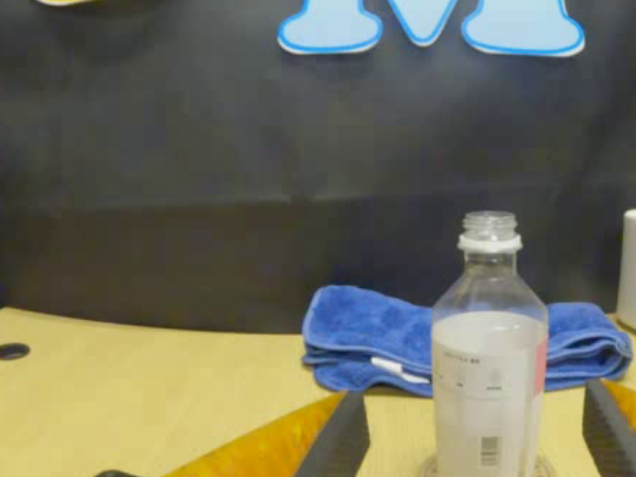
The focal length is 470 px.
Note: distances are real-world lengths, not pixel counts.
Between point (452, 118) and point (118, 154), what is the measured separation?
424 mm

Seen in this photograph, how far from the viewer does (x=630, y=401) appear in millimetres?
107

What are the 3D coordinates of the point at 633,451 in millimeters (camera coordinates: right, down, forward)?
(71, 64, 83)

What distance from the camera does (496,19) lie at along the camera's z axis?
43.8 centimetres

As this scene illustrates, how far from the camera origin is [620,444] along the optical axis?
0.291ft

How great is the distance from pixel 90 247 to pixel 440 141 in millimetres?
496

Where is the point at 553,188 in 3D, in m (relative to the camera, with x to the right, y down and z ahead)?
(0.263, -0.063, 0.467)

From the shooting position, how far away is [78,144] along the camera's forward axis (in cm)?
57.4

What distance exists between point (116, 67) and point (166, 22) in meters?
0.096

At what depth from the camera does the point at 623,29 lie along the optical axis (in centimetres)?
42.1

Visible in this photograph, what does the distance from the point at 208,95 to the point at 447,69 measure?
283mm

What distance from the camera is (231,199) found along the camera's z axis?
533 millimetres

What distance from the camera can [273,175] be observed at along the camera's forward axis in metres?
0.516

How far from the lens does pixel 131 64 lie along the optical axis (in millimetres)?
539

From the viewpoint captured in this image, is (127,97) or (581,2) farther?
(127,97)

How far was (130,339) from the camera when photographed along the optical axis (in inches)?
22.95

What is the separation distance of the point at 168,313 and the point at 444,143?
430 millimetres

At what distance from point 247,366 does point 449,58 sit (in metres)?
0.453

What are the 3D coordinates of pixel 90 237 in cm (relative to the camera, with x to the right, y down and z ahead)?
(-32.7, 0.6, 59.4)

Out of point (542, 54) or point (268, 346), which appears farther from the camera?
point (268, 346)
